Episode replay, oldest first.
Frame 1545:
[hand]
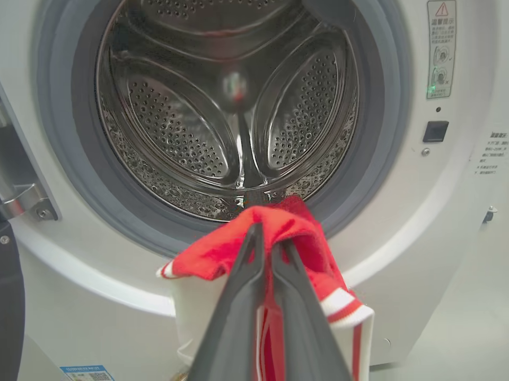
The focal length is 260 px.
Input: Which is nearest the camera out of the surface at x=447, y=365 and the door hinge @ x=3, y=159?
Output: Weighing the surface at x=447, y=365 against the door hinge @ x=3, y=159 for camera distance, the nearer is the door hinge @ x=3, y=159.
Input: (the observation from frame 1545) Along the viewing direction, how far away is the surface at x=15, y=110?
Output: The depth of the surface at x=15, y=110 is 7.7 in.
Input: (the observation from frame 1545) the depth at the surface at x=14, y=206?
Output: The surface at x=14, y=206 has a depth from the camera of 8.1 in.
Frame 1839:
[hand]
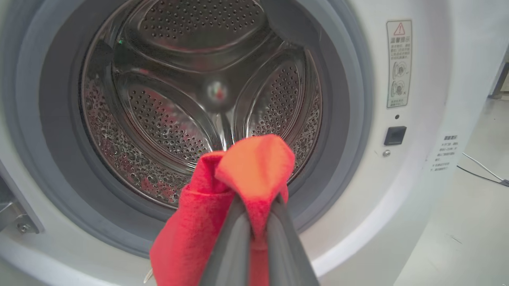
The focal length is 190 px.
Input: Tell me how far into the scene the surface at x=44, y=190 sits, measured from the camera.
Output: The distance between the lens and the surface at x=44, y=190 is 6.2 in.
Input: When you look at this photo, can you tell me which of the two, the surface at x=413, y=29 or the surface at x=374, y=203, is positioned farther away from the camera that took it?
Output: Of the surface at x=413, y=29 and the surface at x=374, y=203, the more distant from the viewpoint is the surface at x=374, y=203.
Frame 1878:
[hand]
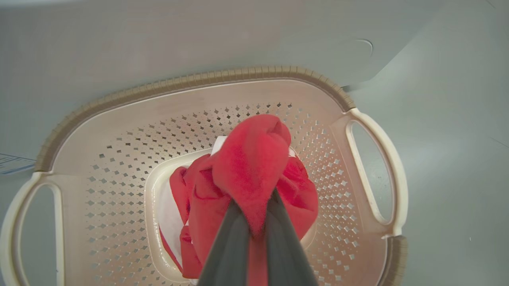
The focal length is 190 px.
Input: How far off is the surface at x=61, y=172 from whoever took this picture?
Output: As far as I can tell, the surface at x=61, y=172 is 6.4 in from the camera.
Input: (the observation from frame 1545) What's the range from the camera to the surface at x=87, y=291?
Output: The camera sees the surface at x=87, y=291 at a depth of 10.5 in.
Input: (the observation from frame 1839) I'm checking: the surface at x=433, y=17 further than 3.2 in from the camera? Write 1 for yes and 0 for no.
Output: 1
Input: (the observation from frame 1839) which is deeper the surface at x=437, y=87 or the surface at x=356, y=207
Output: Ranking the surface at x=437, y=87 and the surface at x=356, y=207 by depth, the farther comes out as the surface at x=356, y=207.
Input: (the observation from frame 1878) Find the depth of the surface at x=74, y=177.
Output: The camera sees the surface at x=74, y=177 at a depth of 6.8 in.
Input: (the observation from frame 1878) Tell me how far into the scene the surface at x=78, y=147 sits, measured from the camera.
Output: Seen from the camera, the surface at x=78, y=147 lies at a depth of 6.7 in.
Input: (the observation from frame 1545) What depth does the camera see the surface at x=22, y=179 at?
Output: The distance from the camera to the surface at x=22, y=179 is 8.5 in.
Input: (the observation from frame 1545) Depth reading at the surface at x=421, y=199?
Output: The depth at the surface at x=421, y=199 is 10.1 in.
